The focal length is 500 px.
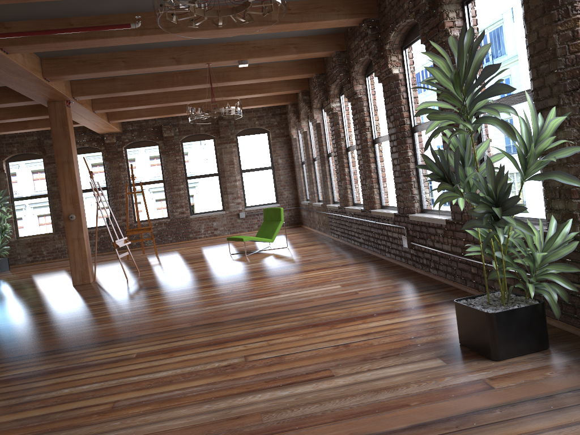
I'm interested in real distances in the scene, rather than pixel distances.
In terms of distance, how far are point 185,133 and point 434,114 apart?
11.0 m

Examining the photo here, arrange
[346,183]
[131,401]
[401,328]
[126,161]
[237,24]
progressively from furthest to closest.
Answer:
[126,161] → [346,183] → [401,328] → [237,24] → [131,401]

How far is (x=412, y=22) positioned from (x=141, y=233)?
309 inches

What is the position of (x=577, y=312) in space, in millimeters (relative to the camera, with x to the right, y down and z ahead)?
(1947, 800, 3399)

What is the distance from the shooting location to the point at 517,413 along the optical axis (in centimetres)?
248

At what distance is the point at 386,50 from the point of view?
6.01 m

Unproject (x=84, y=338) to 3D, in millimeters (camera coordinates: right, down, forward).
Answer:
(-2013, 1418, 4918)

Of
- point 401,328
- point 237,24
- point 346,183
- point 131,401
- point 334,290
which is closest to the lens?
point 131,401

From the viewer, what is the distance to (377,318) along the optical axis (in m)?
4.35

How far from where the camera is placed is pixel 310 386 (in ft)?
10.2

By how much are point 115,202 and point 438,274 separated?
388 inches

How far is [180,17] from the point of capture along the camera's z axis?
10.9ft

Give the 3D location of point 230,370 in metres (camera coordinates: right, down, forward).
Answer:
(-0.42, 1.25, 3.55)

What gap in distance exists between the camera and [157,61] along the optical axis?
23.4 feet

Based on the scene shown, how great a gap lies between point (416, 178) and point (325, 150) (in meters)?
4.46

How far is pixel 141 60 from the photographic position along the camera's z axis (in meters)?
7.10

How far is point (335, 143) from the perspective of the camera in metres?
9.12

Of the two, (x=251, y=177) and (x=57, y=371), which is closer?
(x=57, y=371)

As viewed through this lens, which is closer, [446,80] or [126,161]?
[446,80]

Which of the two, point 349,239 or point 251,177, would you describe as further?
point 251,177

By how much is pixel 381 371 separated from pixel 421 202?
3204 millimetres

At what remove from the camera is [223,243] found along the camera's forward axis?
11.9 metres

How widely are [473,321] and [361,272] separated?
318 centimetres
